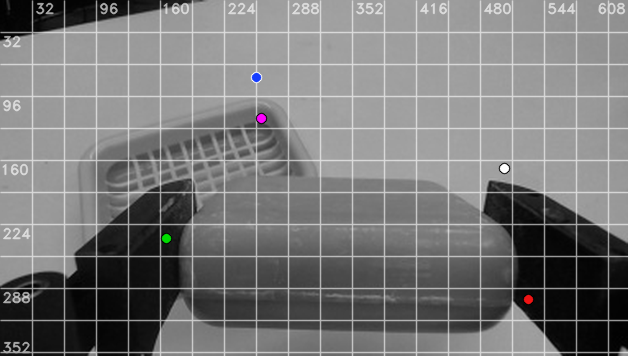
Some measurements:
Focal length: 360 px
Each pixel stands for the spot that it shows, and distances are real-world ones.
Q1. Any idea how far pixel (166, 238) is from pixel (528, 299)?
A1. 7.6 cm

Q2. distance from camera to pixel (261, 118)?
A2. 22.7 cm

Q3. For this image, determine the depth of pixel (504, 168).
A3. 24.3 cm

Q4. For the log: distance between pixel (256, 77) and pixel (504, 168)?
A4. 19.6 cm

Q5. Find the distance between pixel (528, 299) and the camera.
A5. 7.5 cm

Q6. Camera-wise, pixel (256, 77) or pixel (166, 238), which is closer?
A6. Pixel (166, 238)

